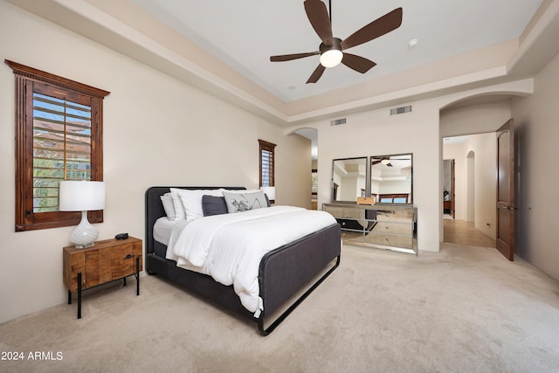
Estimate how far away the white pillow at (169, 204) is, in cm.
288.3
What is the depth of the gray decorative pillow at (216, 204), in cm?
287.3
